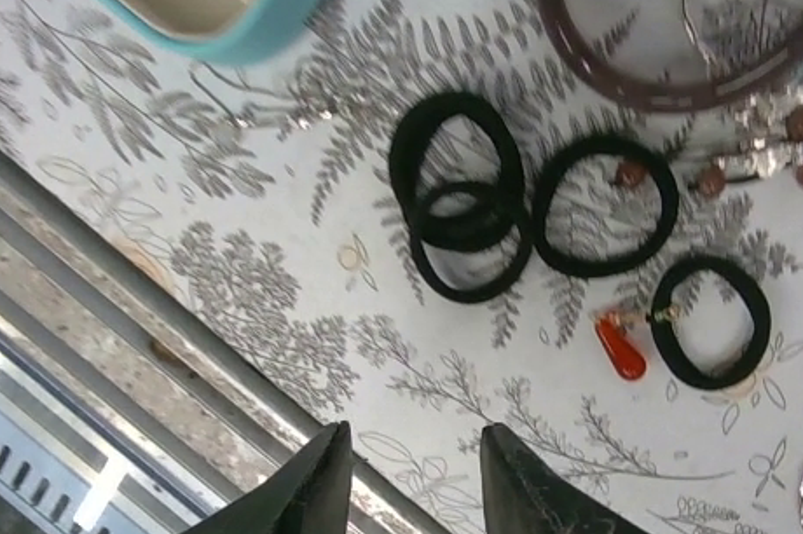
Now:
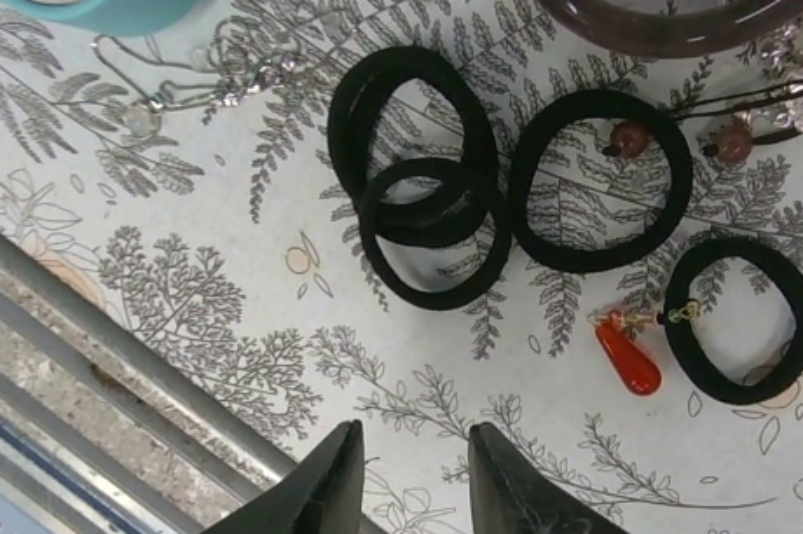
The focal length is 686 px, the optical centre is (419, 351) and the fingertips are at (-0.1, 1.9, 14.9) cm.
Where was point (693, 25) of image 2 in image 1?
[683, 89]
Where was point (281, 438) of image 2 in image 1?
[320, 411]
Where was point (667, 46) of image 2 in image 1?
[662, 104]
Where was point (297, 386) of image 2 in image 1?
[338, 365]
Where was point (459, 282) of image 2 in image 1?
[484, 282]
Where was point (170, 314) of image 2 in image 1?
[231, 299]
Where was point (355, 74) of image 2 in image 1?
[413, 109]
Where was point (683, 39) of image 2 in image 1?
[675, 100]
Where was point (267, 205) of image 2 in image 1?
[327, 210]
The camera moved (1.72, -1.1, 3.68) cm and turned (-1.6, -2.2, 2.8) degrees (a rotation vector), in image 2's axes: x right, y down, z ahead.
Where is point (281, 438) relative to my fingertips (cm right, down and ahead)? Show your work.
Same point in image 1: (320, 411)
Lens distortion: small
Without the rotation = (320, 411) rotated by (1.6, 2.2, -2.8) degrees = (349, 396)
Parallax in x = 349 − 281 = 68 px
Pixels from centre = 349 − 419 = -70 px
Depth = (focal length × move right − pixels from centre × move ahead) / parallax = (686 × 1.72 − (-70) × 3.68) / 68 = (1179.92 − (-257.6)) / 68 = 1437.52 / 68 = 21.1 cm
Right of the camera = (x − centre x) × depth / focal length = (281 − 419) × 21.1 / 686 = -4.2 cm
Down from the camera = (y − centre y) × depth / focal length = (438 − 351) × 21.1 / 686 = 2.7 cm
From the fingertips = (right, down, depth) − fingertips = (-4.2, 2.7, 21.1) − (-0.1, 1.9, 14.9) = (-4.1, 0.8, 6.2) cm
Would the fingertips close on that exact spot? no
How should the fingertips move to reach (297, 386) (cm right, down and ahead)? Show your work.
Same point in image 1: (338, 365)
Lens distortion: small
Without the rotation = (338, 365) rotated by (1.6, 2.2, -2.8) degrees = (365, 349)
Parallax in x = 365 − 297 = 68 px
Pixels from centre = 365 − 419 = -54 px
Depth = (focal length × move right − pixels from centre × move ahead) / parallax = (686 × 1.72 − (-54) × 3.68) / 68 = (1179.92 − (-198.72)) / 68 = 1378.64 / 68 = 20.3 cm
Right of the camera = (x − centre x) × depth / focal length = (297 − 419) × 20.3 / 686 = -3.6 cm
Down from the camera = (y − centre y) × depth / focal length = (386 − 351) × 20.3 / 686 = 1.0 cm
From the fingertips = (right, down, depth) − fingertips = (-3.6, 1.0, 20.3) − (-0.1, 1.9, 14.9) = (-3.5, -0.9, 5.4) cm
Would the fingertips close on that exact spot? no
